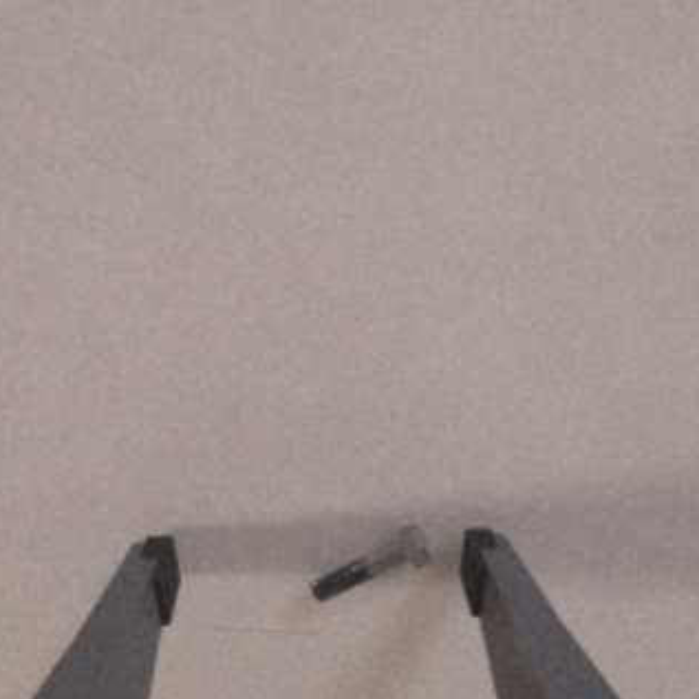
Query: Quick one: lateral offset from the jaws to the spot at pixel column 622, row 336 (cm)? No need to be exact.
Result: It comes to 6 cm right.
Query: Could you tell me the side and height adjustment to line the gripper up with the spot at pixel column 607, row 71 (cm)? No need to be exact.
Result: You'd go 5 cm right and 10 cm up.
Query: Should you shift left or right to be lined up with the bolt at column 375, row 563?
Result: Easy: right.
